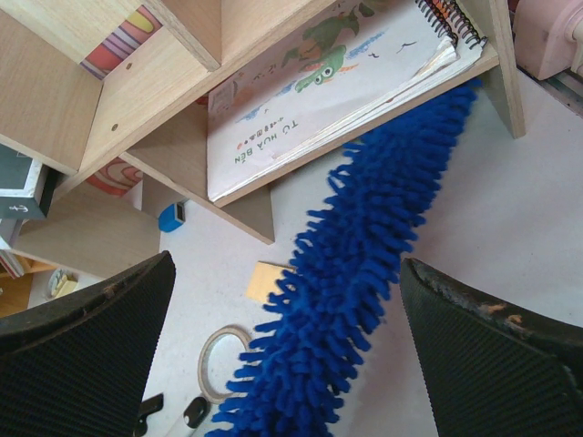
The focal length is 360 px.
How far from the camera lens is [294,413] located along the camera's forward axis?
25.3cm

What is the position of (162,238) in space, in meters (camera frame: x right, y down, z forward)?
(-0.236, 0.031, 0.665)

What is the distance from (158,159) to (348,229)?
0.205 m

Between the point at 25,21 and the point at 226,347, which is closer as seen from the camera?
the point at 25,21

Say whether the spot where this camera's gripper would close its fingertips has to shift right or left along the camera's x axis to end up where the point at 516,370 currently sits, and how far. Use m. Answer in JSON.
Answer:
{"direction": "right", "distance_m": 0.048}

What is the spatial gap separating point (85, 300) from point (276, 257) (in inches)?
15.98

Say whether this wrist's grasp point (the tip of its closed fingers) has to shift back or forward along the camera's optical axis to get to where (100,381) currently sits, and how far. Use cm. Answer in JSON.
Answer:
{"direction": "back", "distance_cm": 5.7}

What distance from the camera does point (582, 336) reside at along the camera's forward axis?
70 mm

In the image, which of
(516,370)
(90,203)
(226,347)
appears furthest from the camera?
(90,203)

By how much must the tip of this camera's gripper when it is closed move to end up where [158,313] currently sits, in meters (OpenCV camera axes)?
(-0.047, 0.016, -0.017)

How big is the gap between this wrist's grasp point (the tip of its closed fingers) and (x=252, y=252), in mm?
379

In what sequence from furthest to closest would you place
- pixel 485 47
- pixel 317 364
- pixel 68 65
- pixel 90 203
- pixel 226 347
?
1. pixel 90 203
2. pixel 226 347
3. pixel 68 65
4. pixel 485 47
5. pixel 317 364

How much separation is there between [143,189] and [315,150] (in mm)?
525

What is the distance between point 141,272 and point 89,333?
3.4 cm

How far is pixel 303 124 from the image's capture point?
0.363 meters

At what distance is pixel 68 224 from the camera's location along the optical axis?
523 mm

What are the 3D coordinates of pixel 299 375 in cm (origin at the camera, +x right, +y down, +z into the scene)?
(0.6, 11.3, 26.5)

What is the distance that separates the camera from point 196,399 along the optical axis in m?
0.452

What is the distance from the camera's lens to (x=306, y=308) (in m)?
0.286

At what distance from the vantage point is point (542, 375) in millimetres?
67

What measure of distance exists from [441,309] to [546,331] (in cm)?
3.8

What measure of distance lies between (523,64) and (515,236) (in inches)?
8.30

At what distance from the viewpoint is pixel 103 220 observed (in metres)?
0.579

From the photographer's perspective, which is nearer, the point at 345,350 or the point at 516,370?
the point at 516,370

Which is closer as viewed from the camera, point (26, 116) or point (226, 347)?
point (26, 116)

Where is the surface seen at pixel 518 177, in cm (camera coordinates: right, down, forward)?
(23.1, -4.6, 36.2)

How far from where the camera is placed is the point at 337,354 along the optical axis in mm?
266
